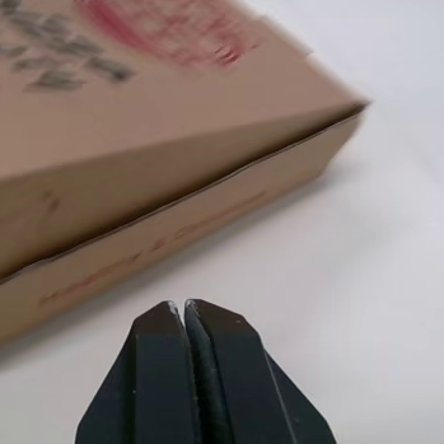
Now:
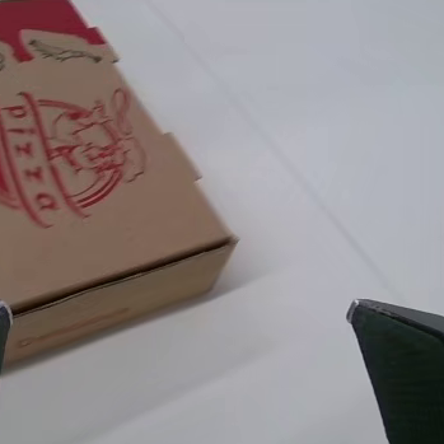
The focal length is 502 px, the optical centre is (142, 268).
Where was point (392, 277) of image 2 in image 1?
out of view
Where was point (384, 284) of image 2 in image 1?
out of view
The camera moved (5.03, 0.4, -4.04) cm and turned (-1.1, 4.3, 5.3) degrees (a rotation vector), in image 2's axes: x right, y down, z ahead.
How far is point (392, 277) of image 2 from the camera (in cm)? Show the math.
Same point in image 1: out of view, so can't triangulate
Depth ≈ 25.9 cm
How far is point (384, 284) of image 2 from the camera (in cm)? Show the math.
Same point in image 1: out of view, so can't triangulate
Depth ≈ 25.6 cm
